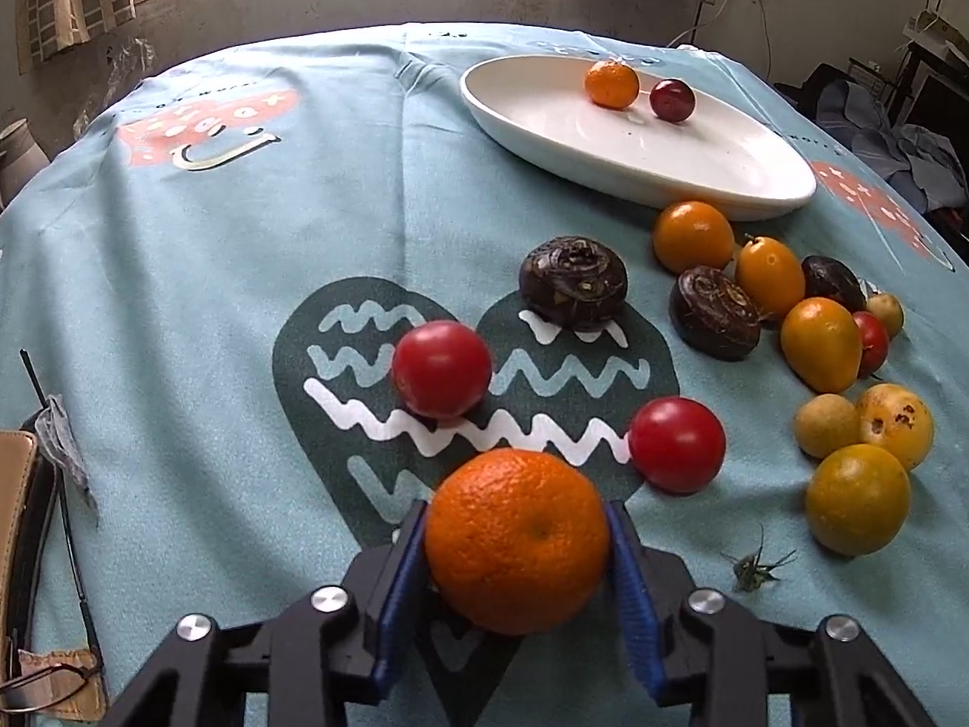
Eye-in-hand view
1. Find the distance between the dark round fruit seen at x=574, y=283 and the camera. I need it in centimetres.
About 17.1 centimetres from the camera.
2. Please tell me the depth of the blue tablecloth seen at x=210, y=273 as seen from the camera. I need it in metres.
Looks like 0.165 metres.
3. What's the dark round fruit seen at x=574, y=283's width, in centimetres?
About 4.2 centimetres across.
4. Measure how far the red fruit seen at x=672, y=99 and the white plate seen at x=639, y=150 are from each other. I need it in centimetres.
Just about 9.7 centimetres.
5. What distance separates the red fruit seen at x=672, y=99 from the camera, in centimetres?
About 31.9 centimetres from the camera.
